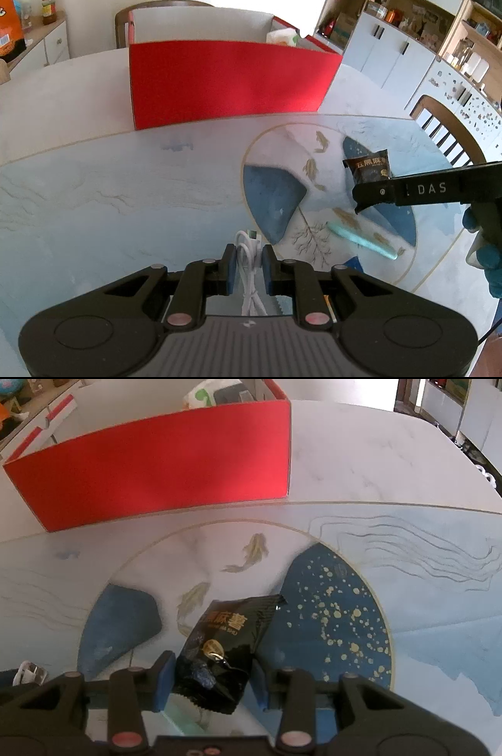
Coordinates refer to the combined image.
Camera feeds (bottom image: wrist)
The black snack packet seen at (224, 646): how long? Report lengths in millimeters. -> 60 mm
How much distance separates the camera from the black snack packet seen at (224, 646)? Report lengths in millimeters. -> 132 mm
